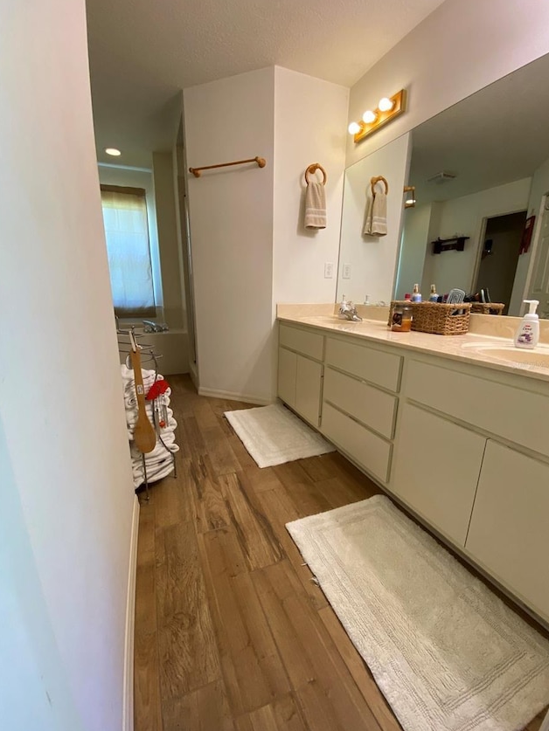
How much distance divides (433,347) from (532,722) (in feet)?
3.58

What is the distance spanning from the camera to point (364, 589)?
1.07m

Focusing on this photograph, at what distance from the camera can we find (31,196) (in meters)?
0.45

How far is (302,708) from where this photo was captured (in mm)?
779

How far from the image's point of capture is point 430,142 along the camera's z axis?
5.77ft

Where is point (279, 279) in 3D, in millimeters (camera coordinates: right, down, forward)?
(40, -714, 2465)

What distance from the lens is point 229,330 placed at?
2.68 m

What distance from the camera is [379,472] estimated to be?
59.1 inches

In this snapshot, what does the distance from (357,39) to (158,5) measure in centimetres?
118

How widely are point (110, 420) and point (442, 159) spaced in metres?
2.16

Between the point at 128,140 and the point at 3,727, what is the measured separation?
13.7 feet

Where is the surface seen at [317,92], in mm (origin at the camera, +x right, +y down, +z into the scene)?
(329, -2076, 2235)

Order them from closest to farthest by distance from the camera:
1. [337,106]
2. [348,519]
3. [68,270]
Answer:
[68,270] < [348,519] < [337,106]

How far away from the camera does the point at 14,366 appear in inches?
13.9

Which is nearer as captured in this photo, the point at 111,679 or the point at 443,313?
the point at 111,679

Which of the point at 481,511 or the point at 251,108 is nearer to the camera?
the point at 481,511

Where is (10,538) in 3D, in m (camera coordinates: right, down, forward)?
(-0.27, 0.17, 0.30)

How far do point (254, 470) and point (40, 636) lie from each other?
1.48 metres

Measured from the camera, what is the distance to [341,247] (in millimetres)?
2570

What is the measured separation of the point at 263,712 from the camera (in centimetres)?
77

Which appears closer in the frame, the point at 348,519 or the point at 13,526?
the point at 13,526

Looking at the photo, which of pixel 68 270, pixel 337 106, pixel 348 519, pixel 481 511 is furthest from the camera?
pixel 337 106

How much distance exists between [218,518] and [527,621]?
1189 millimetres
